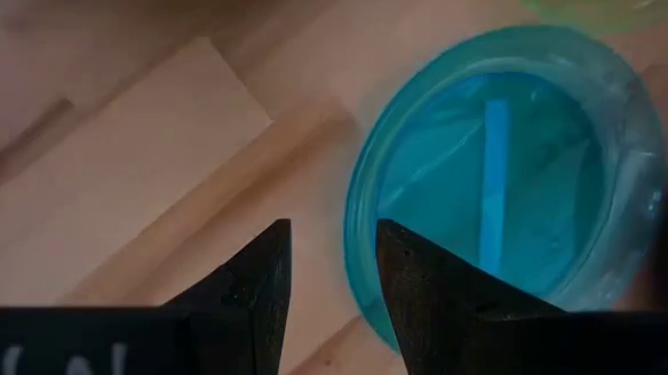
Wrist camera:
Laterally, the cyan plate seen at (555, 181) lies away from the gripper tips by 110 mm right.
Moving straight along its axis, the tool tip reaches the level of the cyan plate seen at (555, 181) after 68 mm.
